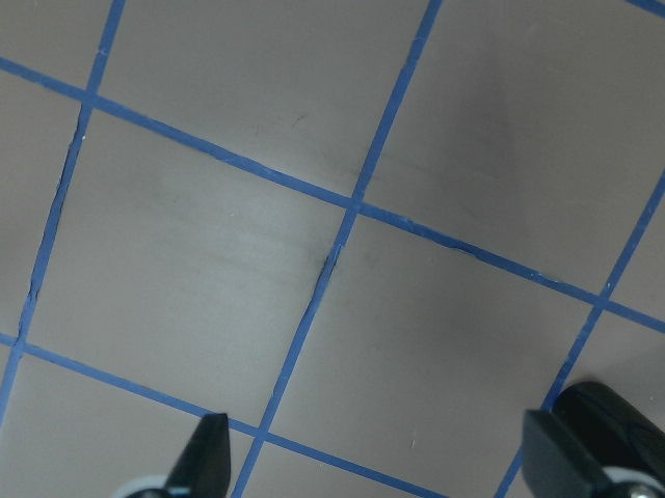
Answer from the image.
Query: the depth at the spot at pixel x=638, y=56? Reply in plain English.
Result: Its depth is about 39.5 cm.
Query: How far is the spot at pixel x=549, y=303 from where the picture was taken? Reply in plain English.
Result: 43.6 cm or so.
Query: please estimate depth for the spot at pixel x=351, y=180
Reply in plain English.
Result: It's 41.7 cm away.
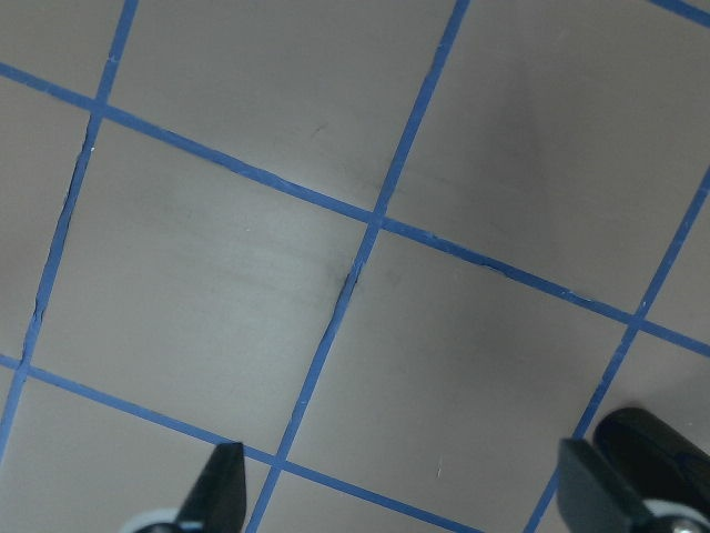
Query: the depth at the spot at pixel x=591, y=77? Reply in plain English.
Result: Its depth is about 40.6 cm.
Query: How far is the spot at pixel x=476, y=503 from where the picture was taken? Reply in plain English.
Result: 47.3 cm or so.
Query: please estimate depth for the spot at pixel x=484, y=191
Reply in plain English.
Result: It's 42.3 cm away.
